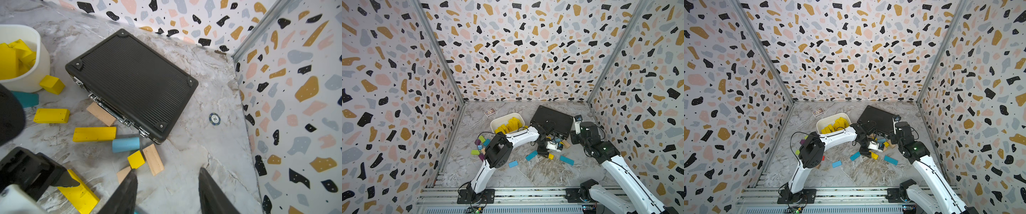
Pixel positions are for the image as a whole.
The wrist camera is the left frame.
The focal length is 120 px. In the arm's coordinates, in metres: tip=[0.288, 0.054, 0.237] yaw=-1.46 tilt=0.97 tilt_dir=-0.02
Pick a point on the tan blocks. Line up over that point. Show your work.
Tan blocks: pixel (153, 161)
Going straight down, the gripper lands at: (151, 175)
Gap right in the picture ~ 0.002 m
Gap up in the picture ~ 0.027 m
Picture right, in the arm's axes = (cos(yaw), sin(yaw)) = (cos(-1.46), sin(-1.46)) = (0.111, -0.994)
Picture up, in the arm's axes = (-sin(yaw), cos(yaw)) = (0.994, 0.111)
Move = gap right * picture right + gap up * picture up = 0.002 * (0.111, -0.994) + 0.027 * (0.994, 0.111) = (0.027, 0.001) m
Goal = tip + move = (0.288, 0.054) + (0.027, 0.001) = (0.315, 0.055) m
Length of the move = sqrt(0.027**2 + 0.001**2) = 0.027 m
Already lined up (within 0.02 m)? 0.027 >= 0.02, so no
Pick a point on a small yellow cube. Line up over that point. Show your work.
Small yellow cube: pixel (136, 159)
Going straight down, the gripper lands at: (151, 175)
Gap right in the picture ~ -0.037 m
Gap up in the picture ~ 0.029 m
Picture right, in the arm's axes = (cos(yaw), sin(yaw)) = (cos(-1.46), sin(-1.46)) = (0.111, -0.994)
Picture up, in the arm's axes = (-sin(yaw), cos(yaw)) = (0.994, 0.111)
Move = gap right * picture right + gap up * picture up = -0.037 * (0.111, -0.994) + 0.029 * (0.994, 0.111) = (0.025, 0.040) m
Goal = tip + move = (0.288, 0.054) + (0.025, 0.040) = (0.313, 0.094) m
Length of the move = sqrt(0.025**2 + 0.040**2) = 0.047 m
Already lined up (within 0.02 m)? 0.047 >= 0.02, so no
